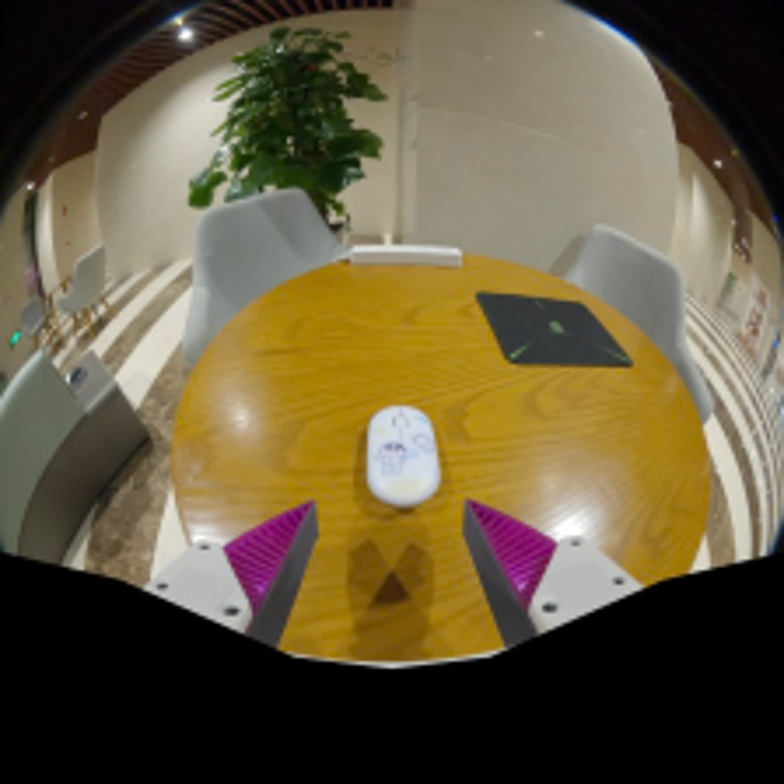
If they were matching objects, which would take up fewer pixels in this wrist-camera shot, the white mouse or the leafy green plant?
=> the leafy green plant
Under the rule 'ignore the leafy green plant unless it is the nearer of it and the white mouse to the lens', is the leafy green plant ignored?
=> yes
